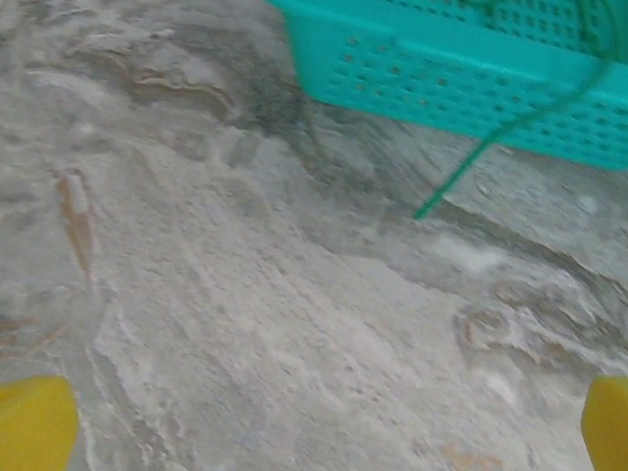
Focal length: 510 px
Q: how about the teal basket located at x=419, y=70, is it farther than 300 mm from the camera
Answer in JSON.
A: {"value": false}
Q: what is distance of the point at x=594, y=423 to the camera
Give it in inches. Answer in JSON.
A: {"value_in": 3.6}
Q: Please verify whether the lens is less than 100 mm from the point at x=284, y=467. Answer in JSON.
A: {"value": false}
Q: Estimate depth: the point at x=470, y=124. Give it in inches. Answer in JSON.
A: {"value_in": 10.0}
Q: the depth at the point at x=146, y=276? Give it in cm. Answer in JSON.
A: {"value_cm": 22.8}
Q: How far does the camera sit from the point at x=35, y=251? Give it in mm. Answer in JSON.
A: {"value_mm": 224}
